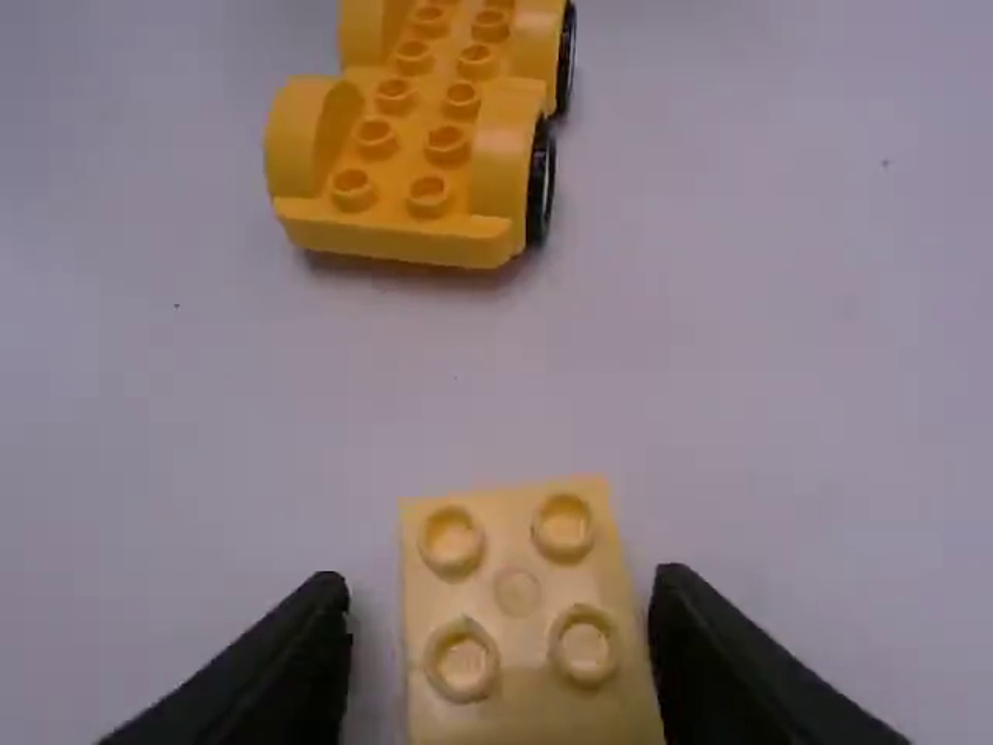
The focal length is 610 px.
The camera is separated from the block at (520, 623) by 9 centimetres.
